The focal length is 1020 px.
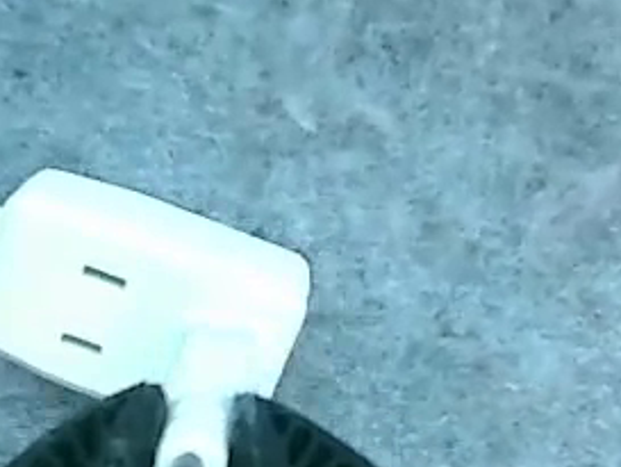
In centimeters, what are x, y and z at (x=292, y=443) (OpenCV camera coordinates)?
(-0.2, 2.5, 12.1)

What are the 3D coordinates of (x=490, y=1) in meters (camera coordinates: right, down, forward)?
(0.027, -0.035, 0.157)

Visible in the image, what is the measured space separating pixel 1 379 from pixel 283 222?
6.0 centimetres

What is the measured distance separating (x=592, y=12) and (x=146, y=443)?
0.093 meters

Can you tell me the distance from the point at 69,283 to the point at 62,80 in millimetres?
33

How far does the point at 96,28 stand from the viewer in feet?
0.528

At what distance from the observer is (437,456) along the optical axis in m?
0.183

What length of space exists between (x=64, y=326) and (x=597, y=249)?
8.6 cm

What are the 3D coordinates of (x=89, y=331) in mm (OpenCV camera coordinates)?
(-34, 15, 156)

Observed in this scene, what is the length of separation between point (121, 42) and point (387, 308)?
0.204 ft

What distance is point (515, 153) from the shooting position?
16.5cm

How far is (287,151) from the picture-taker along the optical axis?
0.545 feet

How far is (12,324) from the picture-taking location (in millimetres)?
162

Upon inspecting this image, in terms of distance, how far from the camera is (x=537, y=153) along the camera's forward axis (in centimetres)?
16.4

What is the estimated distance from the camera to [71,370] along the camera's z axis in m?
0.159

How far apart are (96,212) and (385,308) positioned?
0.169 ft

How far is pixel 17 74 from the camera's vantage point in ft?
0.538

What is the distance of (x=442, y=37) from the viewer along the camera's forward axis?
15.9cm
